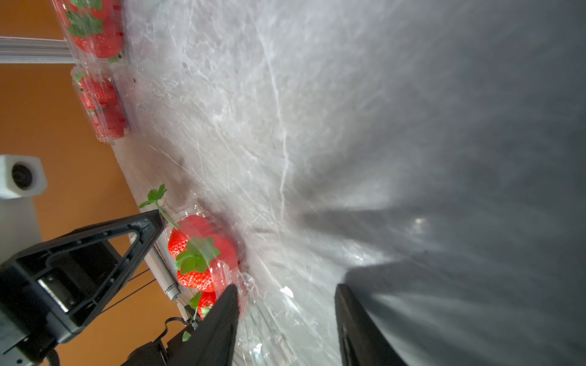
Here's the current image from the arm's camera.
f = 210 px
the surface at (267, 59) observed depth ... 9 centimetres
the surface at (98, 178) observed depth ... 60 centimetres
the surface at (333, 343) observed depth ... 12 centimetres
